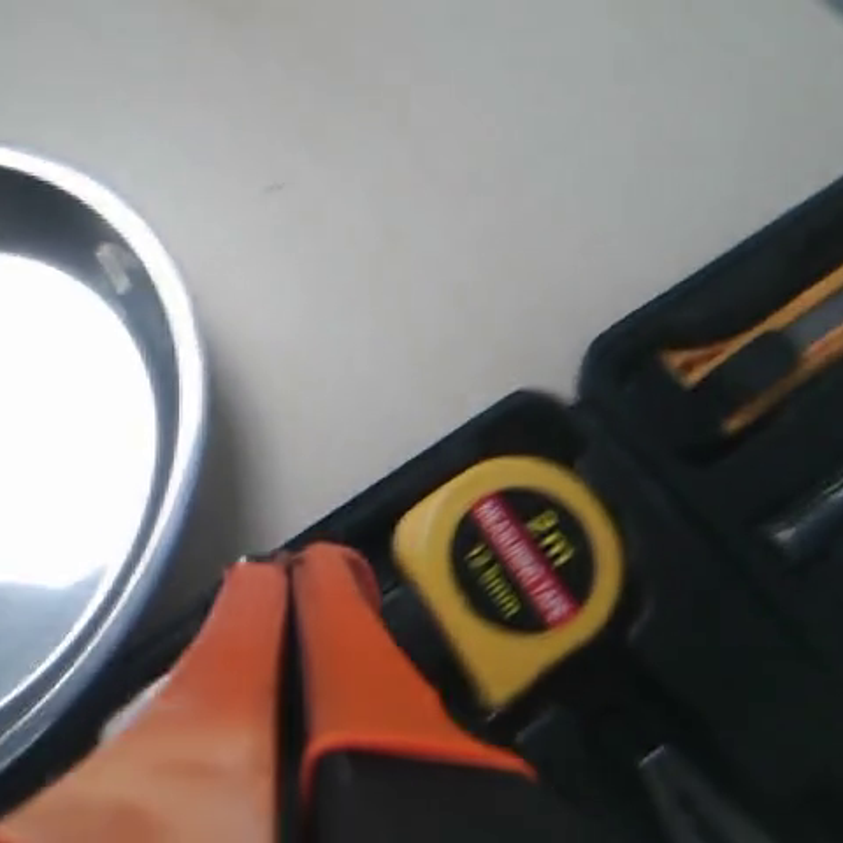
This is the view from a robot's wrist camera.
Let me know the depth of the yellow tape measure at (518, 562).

0.247m

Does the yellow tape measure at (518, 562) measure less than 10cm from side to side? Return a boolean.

True

